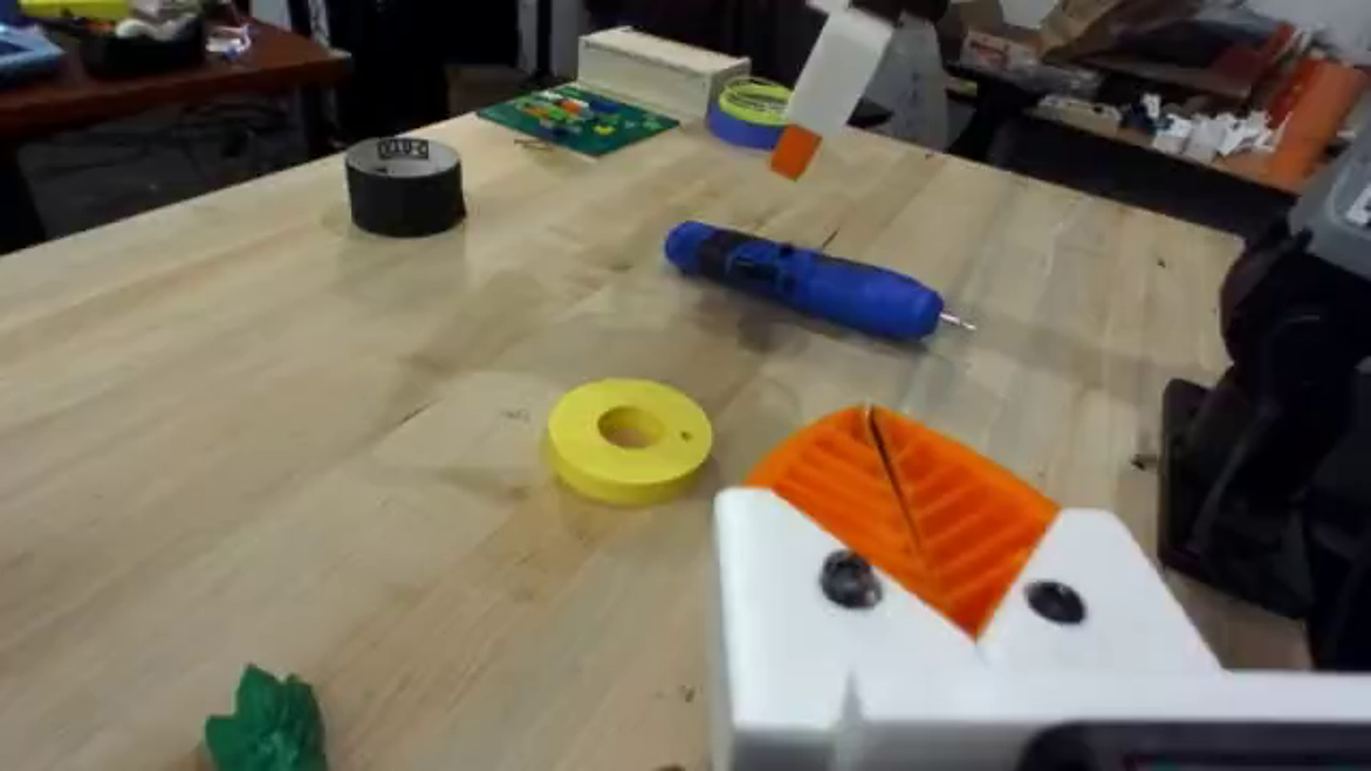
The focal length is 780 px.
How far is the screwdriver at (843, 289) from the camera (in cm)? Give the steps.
Actual size ≈ 21.0 cm
Opposite edges: (668, 234), (944, 322)
Size in the image = sqrt((944 - 668)^2 + (322 - 234)^2) = 290 px
Depth = focal length * actual size / size in the image = 780 * 21.0 / 290 = 56.5 cm
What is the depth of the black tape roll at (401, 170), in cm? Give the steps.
Actual size ≈ 8.1 cm
Opposite edges: (350, 192), (461, 182)
Size in the image = sqrt((461 - 350)^2 + (192 - 182)^2) = 111 px
Depth = focal length * actual size / size in the image = 780 * 8.1 / 111 = 56.9 cm
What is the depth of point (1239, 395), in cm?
42.6
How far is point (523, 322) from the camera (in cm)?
52.2
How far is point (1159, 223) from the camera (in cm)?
83.5
